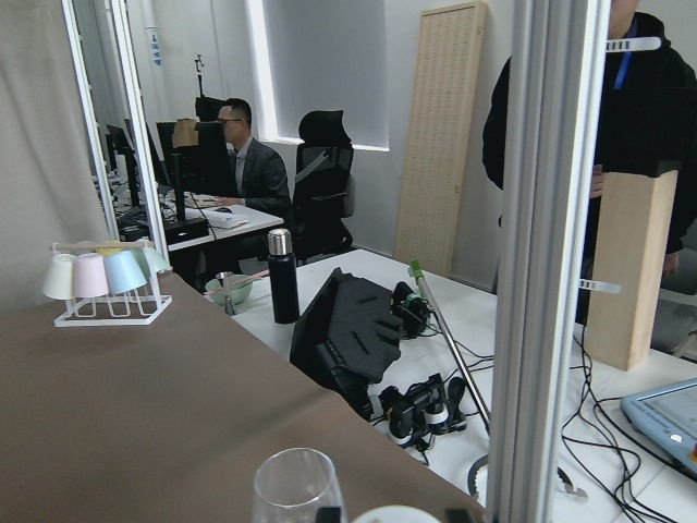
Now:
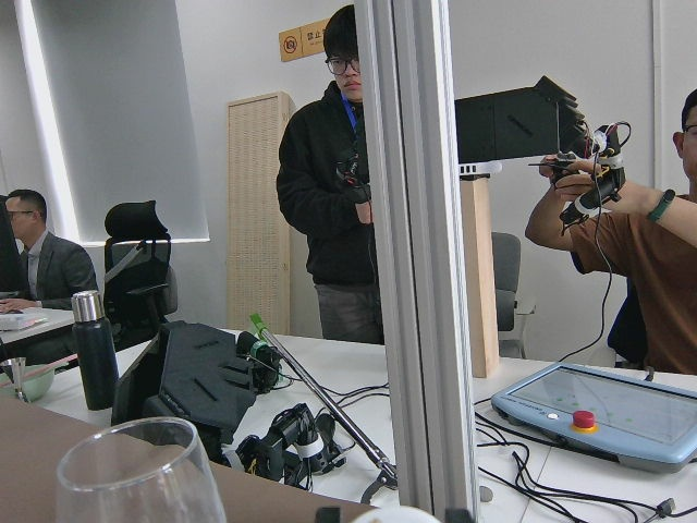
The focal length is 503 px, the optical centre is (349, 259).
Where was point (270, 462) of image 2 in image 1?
[401, 423]
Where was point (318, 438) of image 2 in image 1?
[444, 409]
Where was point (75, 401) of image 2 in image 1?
[266, 311]
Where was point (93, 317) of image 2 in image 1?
[283, 251]
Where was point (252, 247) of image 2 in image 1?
[427, 166]
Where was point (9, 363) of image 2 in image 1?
[221, 276]
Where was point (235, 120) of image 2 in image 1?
[428, 31]
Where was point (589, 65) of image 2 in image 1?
out of view
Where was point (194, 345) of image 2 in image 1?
[356, 300]
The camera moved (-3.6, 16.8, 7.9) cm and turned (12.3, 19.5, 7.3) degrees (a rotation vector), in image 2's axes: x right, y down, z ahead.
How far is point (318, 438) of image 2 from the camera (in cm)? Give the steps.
Same point in image 1: (444, 409)
Lens distortion: small
Corrected for the turn = (444, 409) rotated by (-12.3, -19.5, -7.3) degrees = (299, 531)
Disparity in y = 531 - 438 = 93 px
Pixels from centre = 531 - 259 = 272 px
Depth = (focal length * move down - pixels from centre * move ahead) / disparity = (503 * 16.8 - 272 * 7.9) / 93 = (8450.4 - 2148.8) / 93 = 6301.6 / 93 = 67.8 cm
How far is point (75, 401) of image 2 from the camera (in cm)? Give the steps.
Same point in image 1: (266, 311)
Lens distortion: small
Corrected for the turn = (266, 311) rotated by (-12.3, -19.5, -7.3) degrees = (78, 464)
Disparity in y = 464 - 401 = 63 px
Pixels from centre = 464 - 259 = 205 px
Depth = (focal length * move down - pixels from centre * move ahead) / disparity = (503 * 16.8 - 205 * 7.9) / 63 = (8450.4 - 1619.5) / 63 = 6830.9 / 63 = 108.4 cm
